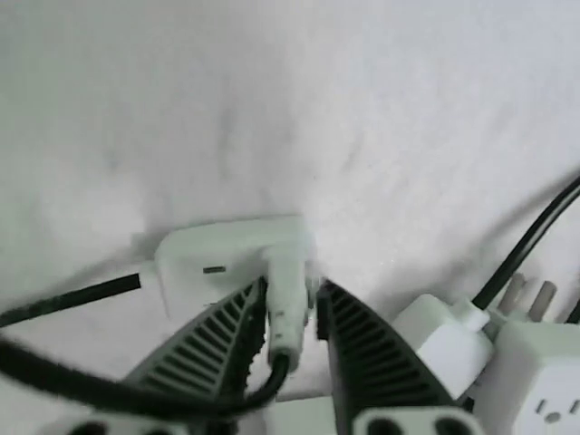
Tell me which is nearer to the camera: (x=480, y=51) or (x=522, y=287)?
(x=480, y=51)

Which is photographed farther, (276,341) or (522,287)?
(522,287)

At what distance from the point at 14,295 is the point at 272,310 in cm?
10.1

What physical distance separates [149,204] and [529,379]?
134mm

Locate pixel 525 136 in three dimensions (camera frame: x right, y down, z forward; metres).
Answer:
(0.077, -0.027, 0.134)

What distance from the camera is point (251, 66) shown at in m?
0.12

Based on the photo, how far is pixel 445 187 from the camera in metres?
0.14

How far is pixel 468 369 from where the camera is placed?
0.14 meters

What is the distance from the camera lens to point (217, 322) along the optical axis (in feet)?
0.35

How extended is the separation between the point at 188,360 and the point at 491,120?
0.379ft

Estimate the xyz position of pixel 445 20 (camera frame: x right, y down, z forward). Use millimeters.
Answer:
(46, -58, 121)

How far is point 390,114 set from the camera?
0.13 meters

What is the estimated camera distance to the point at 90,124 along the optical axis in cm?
12.9

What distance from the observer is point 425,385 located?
87 millimetres

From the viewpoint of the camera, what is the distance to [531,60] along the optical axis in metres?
0.13

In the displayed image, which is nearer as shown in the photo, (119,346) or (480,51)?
(480,51)

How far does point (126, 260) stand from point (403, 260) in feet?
0.33
